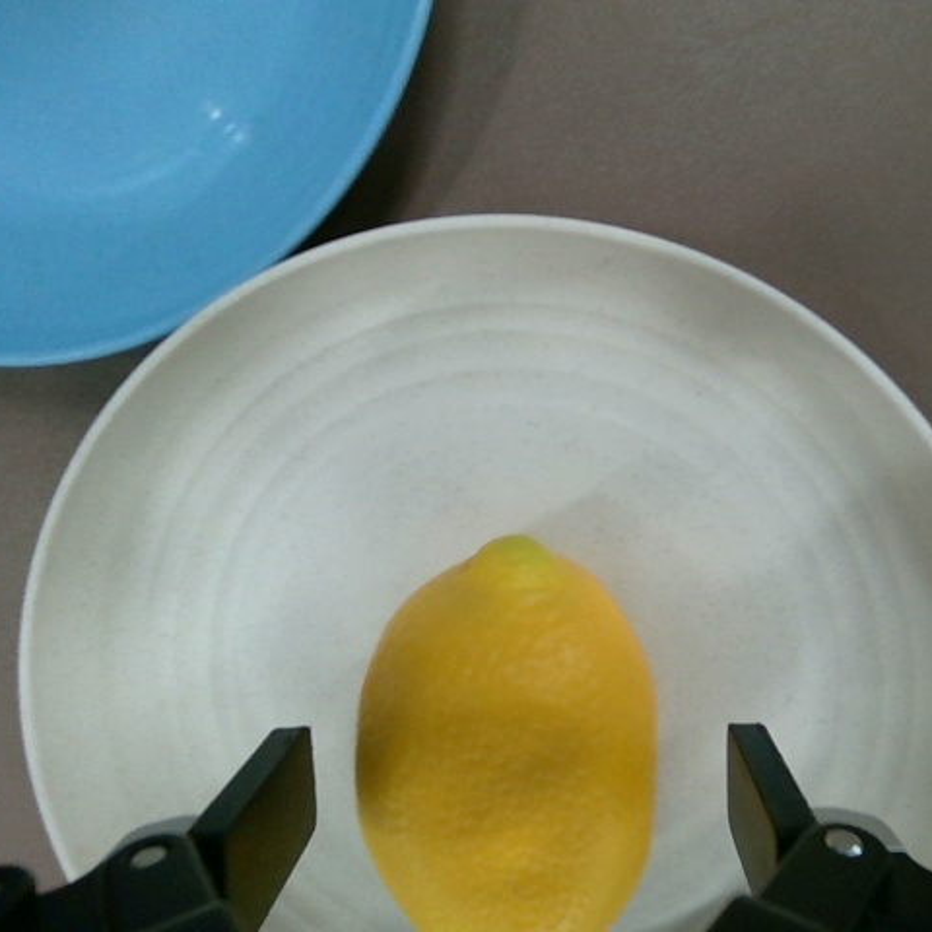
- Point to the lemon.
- (507, 746)
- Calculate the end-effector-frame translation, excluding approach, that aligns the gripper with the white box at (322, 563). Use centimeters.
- I don't see any white box in this image.
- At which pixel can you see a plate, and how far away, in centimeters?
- (837, 527), 16.6 centimeters
